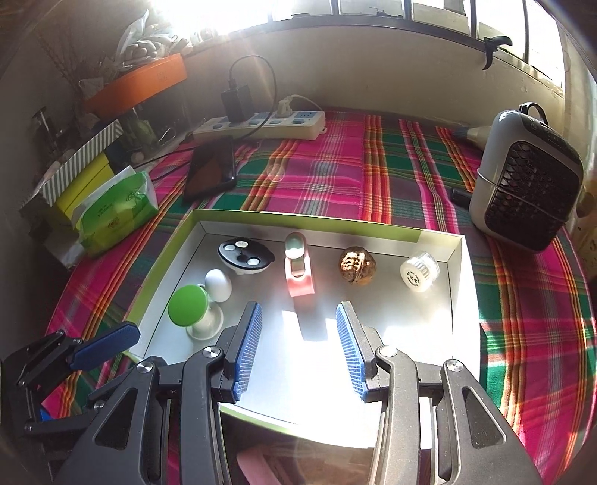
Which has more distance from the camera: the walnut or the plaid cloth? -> the plaid cloth
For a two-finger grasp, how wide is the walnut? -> 2.7 centimetres
